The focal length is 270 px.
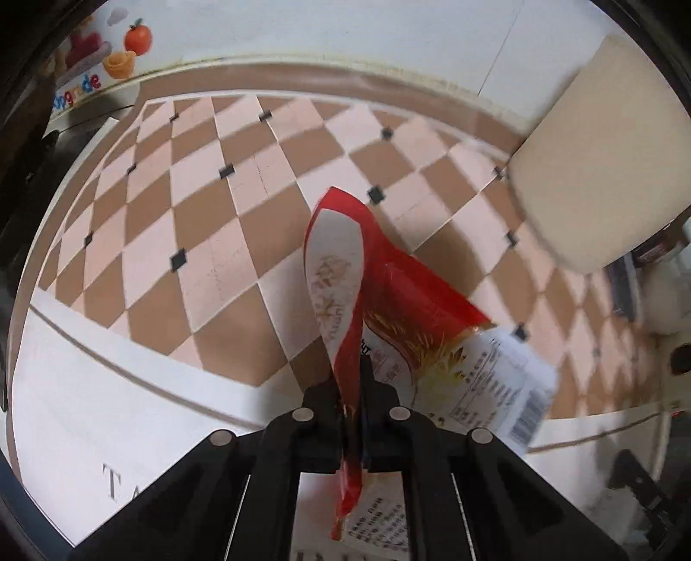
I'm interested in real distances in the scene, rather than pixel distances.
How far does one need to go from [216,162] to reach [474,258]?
9.77 inches

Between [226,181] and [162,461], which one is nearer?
[162,461]

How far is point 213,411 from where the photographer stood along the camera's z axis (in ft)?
0.461

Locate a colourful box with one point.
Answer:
(99, 64)

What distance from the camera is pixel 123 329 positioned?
14.8cm

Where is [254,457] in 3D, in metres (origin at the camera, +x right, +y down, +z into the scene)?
(-0.027, 0.048, 0.063)

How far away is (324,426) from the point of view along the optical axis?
2.98 inches

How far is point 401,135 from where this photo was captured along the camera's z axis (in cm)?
23.6

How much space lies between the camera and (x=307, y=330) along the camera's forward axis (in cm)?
16.7

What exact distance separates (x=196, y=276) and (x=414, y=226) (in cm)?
16.9

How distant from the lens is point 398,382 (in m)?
0.150

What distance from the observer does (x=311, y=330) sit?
6.58 inches

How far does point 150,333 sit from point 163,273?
4.7 cm

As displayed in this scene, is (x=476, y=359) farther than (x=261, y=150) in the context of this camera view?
No

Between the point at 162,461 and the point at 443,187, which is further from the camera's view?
the point at 443,187

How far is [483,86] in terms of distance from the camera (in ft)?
0.672

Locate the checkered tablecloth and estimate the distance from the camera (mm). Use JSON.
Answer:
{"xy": [207, 225], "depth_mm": 185}

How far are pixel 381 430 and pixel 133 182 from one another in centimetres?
31.5

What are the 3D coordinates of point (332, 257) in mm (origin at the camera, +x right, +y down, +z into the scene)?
(-7, -15, 111)
